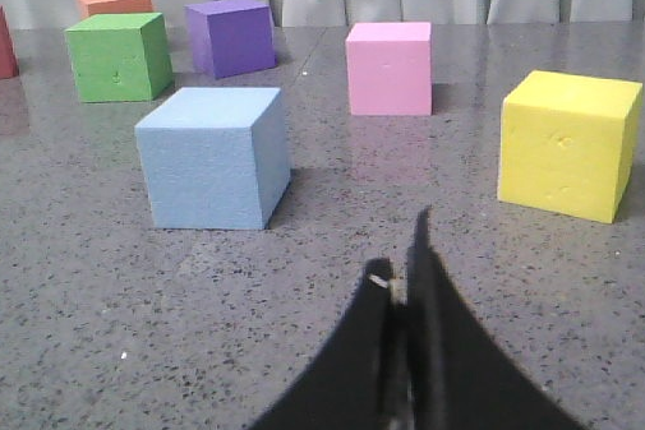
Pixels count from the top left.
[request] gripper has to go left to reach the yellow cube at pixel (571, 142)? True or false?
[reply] False.
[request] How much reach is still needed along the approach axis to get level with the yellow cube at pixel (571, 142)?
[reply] Roughly 20.0cm ahead of the tips.
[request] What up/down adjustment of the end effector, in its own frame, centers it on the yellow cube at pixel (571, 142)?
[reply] Move 4.6cm down.
